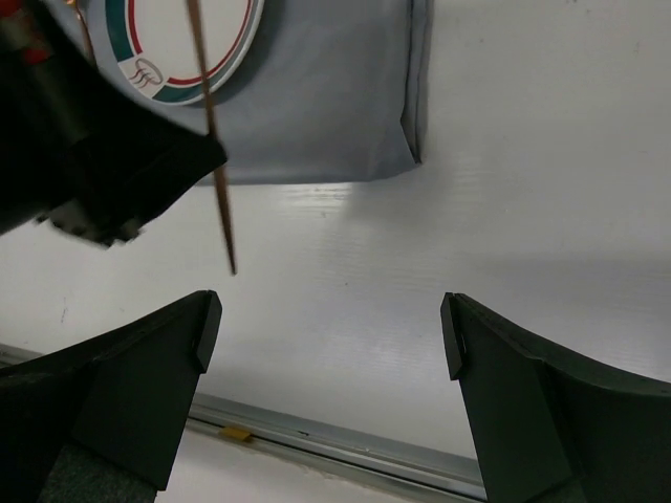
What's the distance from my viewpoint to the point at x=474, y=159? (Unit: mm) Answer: 298 mm
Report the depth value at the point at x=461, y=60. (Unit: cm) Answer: 29.4 cm
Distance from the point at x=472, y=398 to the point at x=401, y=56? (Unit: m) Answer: 0.257 m
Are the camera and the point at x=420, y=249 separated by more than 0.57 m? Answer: no
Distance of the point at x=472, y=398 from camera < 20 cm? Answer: yes
